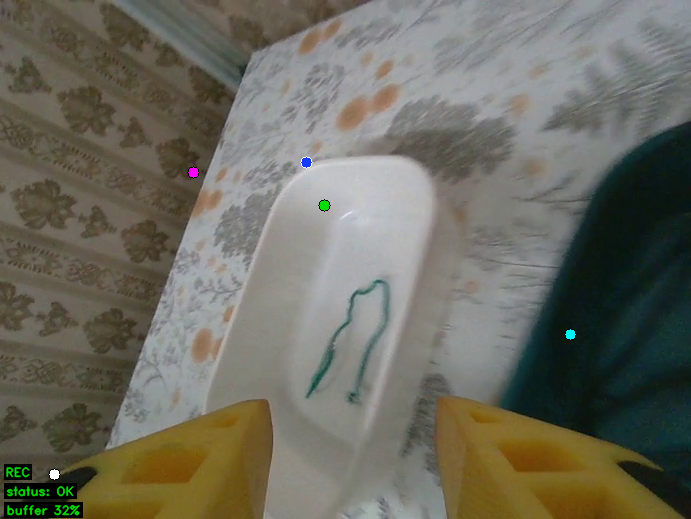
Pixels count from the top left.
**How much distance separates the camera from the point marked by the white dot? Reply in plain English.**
The distance from the camera to the point marked by the white dot is 579 millimetres.

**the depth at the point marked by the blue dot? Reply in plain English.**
From the lens, the point marked by the blue dot is about 462 millimetres away.

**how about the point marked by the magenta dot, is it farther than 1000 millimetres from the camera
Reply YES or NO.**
NO

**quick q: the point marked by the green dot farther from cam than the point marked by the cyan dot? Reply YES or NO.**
YES

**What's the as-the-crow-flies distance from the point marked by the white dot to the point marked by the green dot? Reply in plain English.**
distance from the point marked by the white dot to the point marked by the green dot is roughly 560 millimetres

